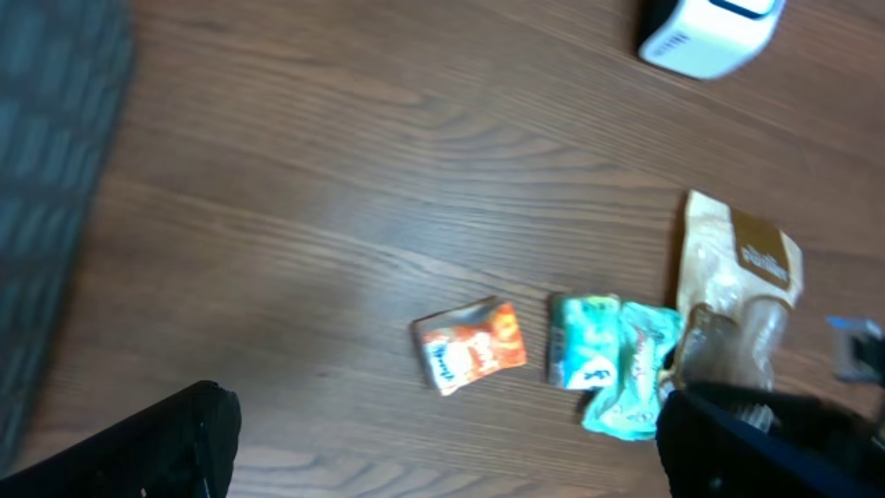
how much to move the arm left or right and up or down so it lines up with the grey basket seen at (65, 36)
16.9 centimeters left, then 7.0 centimeters up.
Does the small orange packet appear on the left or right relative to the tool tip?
Right.
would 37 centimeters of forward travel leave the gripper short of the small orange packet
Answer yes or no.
No.
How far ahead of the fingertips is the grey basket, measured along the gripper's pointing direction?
15.0 centimeters.
